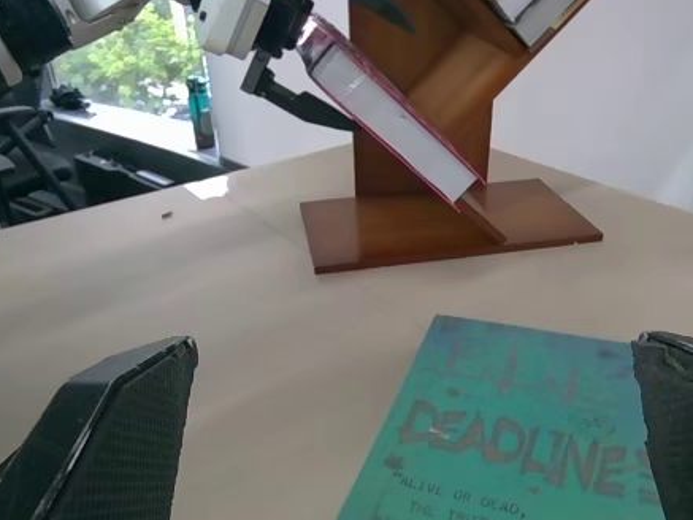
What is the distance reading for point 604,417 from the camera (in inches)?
13.44

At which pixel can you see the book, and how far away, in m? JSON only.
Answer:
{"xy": [389, 108], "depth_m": 0.423}

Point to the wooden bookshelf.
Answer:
[468,149]

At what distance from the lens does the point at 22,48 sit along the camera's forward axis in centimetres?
40.7

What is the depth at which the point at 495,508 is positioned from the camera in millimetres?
294

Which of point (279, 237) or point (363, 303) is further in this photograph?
point (279, 237)

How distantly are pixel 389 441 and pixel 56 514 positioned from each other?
295 millimetres

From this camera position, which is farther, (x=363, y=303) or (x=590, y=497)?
(x=363, y=303)

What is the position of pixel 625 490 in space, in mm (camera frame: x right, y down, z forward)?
(138, 114, 296)

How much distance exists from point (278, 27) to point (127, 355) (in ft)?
1.185

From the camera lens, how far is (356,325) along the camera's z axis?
1.618ft

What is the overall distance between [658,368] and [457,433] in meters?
0.263

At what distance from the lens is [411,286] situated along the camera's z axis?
540mm

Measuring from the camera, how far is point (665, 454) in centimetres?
8.6

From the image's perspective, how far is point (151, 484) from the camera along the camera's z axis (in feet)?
0.261

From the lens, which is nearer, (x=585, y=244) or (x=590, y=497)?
(x=590, y=497)

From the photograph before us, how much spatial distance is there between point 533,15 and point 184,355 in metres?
0.482

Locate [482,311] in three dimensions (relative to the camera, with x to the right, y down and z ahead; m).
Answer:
(0.111, 0.042, 0.497)

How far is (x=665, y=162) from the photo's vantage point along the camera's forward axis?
82.1 centimetres
